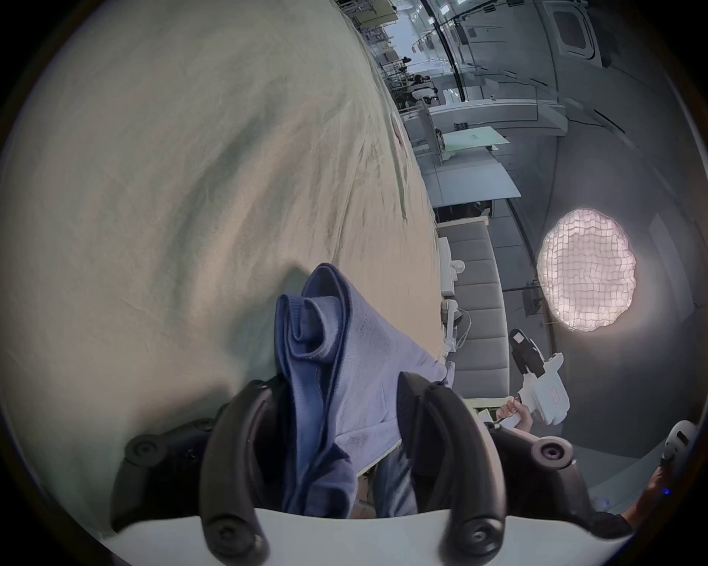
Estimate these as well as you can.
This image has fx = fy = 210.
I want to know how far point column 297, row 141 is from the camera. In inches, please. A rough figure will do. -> Approx. 6 in
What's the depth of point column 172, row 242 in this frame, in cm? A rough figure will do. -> Approx. 7 cm
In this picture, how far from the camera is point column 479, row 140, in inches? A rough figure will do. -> Approx. 118 in
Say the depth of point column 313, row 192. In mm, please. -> Approx. 163 mm
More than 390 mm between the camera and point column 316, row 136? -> Nope
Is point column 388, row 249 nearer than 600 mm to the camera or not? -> Yep
